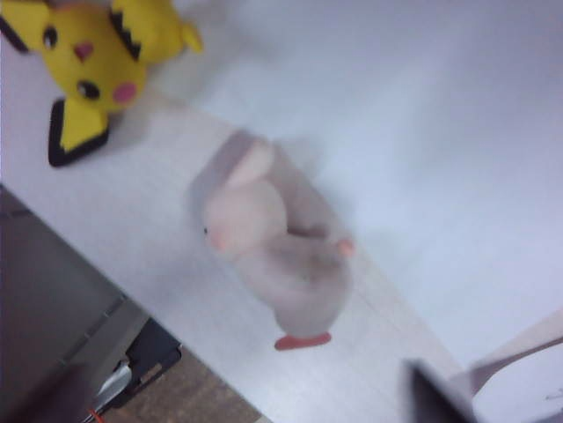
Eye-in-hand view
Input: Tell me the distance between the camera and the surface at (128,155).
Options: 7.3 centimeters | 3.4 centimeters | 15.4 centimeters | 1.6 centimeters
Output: 15.4 centimeters
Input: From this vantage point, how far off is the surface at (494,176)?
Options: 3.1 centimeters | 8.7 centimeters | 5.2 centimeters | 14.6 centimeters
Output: 14.6 centimeters
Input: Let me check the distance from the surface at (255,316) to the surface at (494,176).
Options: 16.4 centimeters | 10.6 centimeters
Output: 10.6 centimeters
